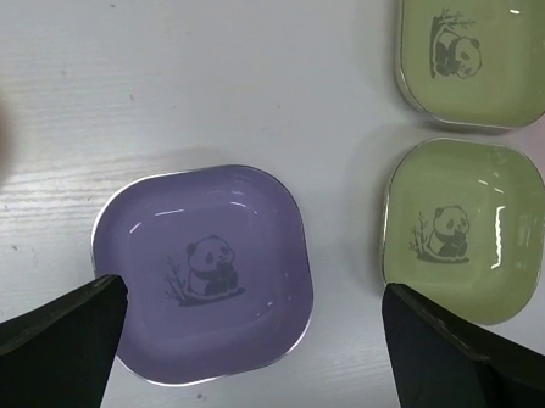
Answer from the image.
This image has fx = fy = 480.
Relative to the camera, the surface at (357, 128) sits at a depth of 386 millimeters.
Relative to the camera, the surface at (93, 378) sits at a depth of 123 millimeters.
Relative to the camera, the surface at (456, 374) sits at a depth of 88 millimeters.
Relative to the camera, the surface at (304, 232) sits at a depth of 338 millimeters.
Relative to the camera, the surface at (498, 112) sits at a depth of 412 millimeters.
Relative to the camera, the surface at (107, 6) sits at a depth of 343 millimeters.
